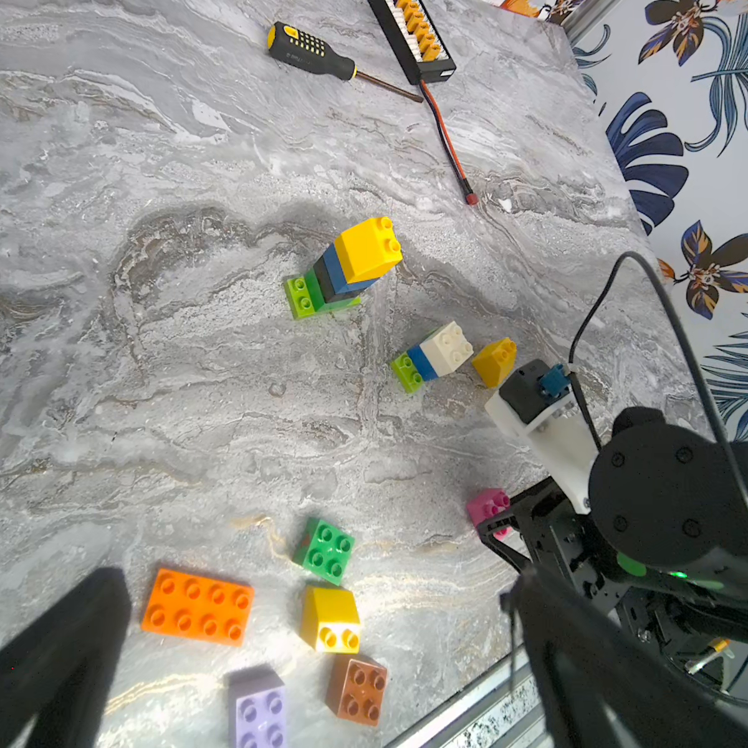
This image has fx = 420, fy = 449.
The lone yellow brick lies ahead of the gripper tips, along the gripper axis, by 29.6 centimeters.
